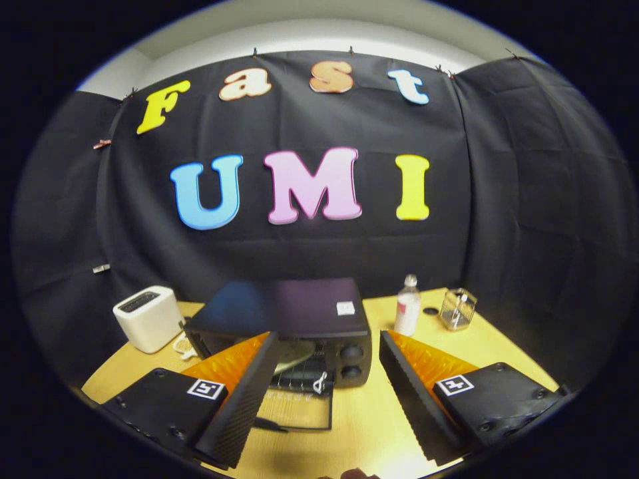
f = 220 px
Prompt: Compute the depth of the spot at pixel (173, 159) in camera coordinates. Answer in meters. Just the number.
Response: 0.701

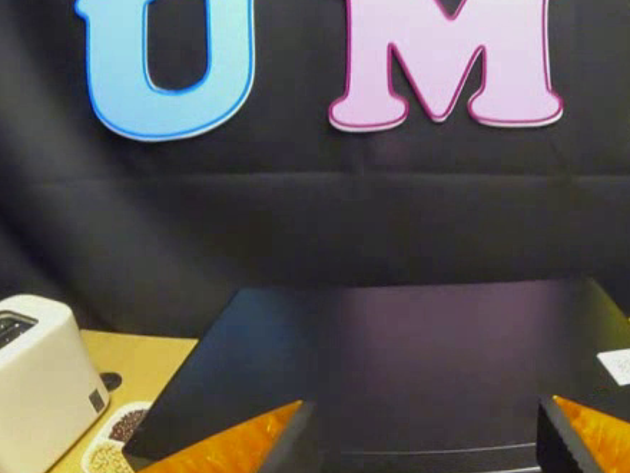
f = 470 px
Prompt: Compute the depth of the spot at pixel (551, 224) in camera coordinates. Answer in meters. Just the number.
Response: 0.679

